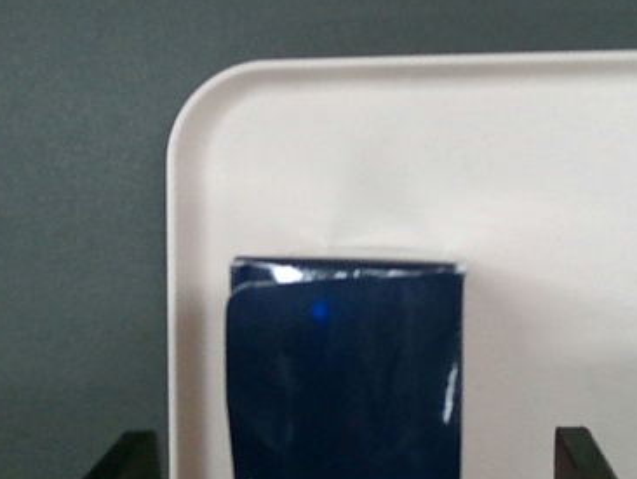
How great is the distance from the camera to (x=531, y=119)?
199mm

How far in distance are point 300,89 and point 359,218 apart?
4.4cm

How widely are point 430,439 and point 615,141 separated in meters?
0.10

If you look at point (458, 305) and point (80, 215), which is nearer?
point (458, 305)

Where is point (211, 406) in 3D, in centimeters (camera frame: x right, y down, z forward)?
(-3.3, 5.3, 22.3)

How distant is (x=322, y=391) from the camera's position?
0.587 feet

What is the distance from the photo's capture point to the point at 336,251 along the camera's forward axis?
0.693 ft

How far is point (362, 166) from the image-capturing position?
20.8cm

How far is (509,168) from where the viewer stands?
7.91 inches

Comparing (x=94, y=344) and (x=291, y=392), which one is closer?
(x=291, y=392)

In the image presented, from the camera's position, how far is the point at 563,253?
0.658 feet

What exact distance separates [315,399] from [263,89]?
0.309 ft

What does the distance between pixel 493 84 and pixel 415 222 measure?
0.05 m

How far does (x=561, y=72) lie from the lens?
19.4cm

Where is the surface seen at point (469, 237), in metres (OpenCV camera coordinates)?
(0.046, -0.001, 0.204)

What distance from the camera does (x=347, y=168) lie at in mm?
209

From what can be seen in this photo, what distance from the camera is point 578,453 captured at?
12.8 cm

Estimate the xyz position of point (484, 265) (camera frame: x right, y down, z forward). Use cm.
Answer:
(5.1, 0.8, 20.4)

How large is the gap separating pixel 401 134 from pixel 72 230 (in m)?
0.11

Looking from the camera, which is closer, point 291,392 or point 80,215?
point 291,392
